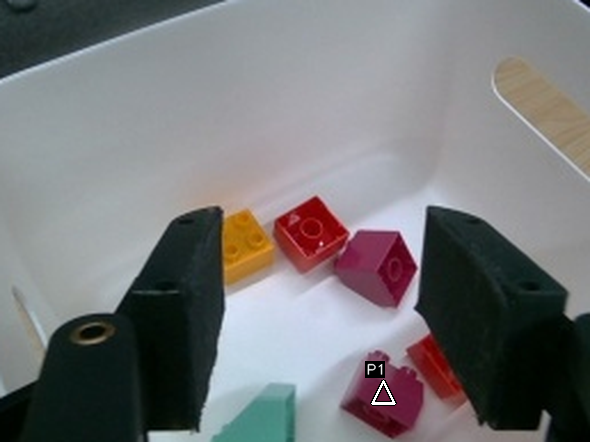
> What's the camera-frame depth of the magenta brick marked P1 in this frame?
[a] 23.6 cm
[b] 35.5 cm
a
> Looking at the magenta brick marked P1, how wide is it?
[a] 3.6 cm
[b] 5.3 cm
a
